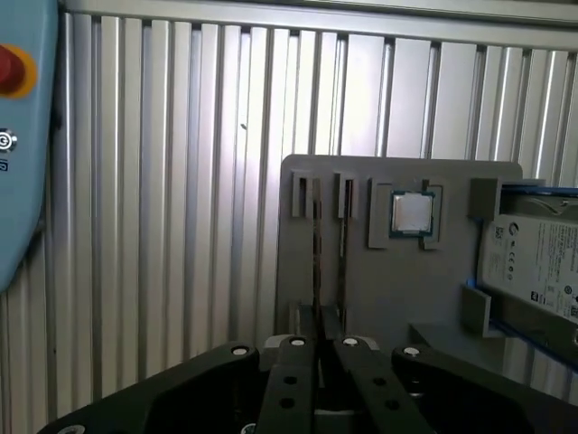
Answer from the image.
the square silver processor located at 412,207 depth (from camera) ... 28.7 centimetres
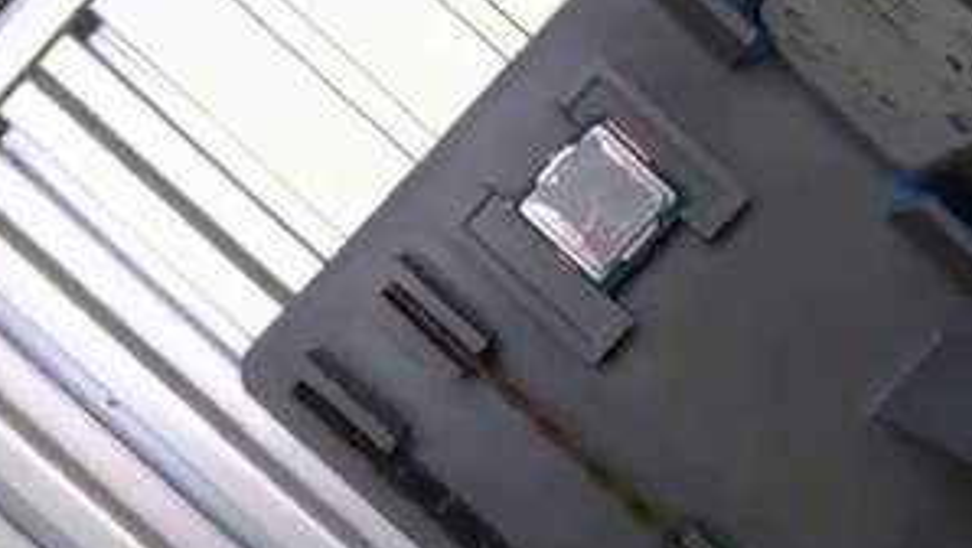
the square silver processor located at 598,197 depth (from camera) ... 35.2 centimetres
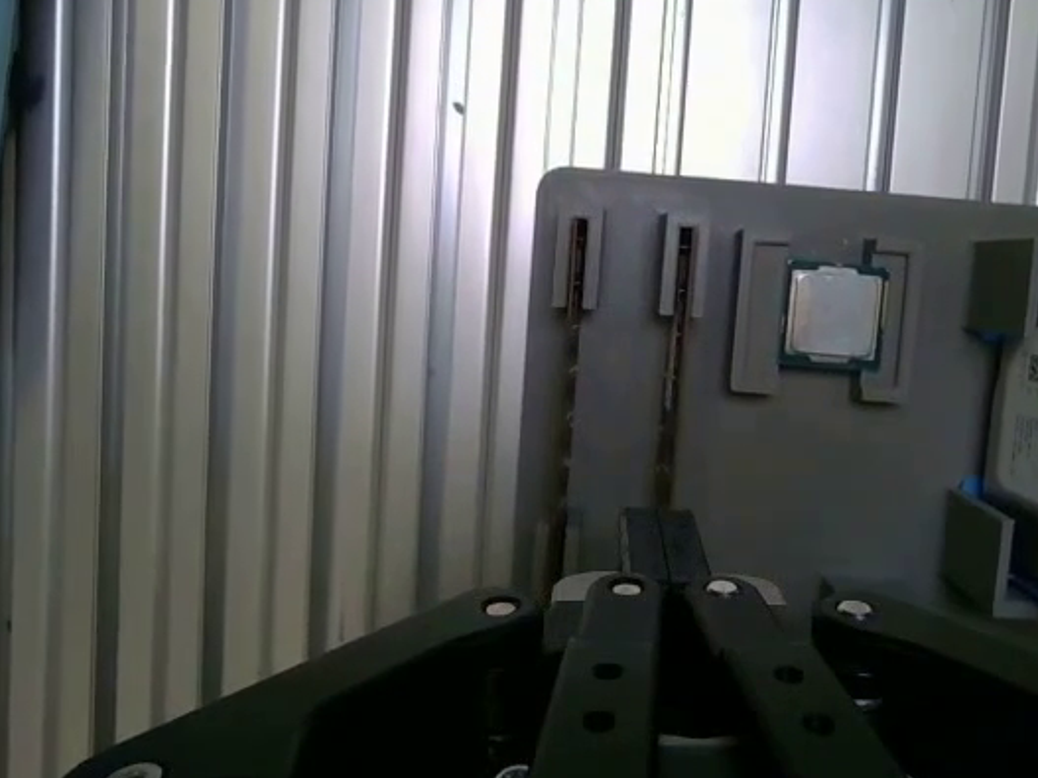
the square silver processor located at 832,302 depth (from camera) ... 27.0 centimetres
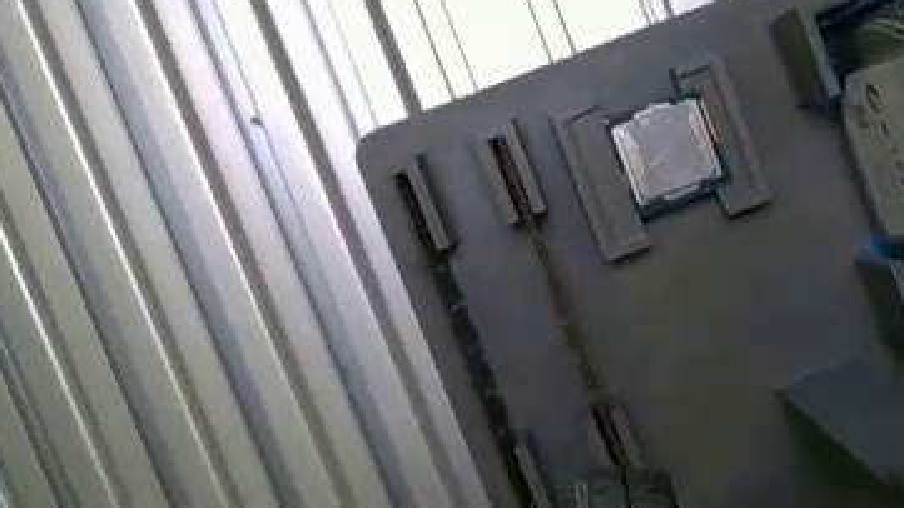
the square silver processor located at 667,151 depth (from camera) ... 35.2 centimetres
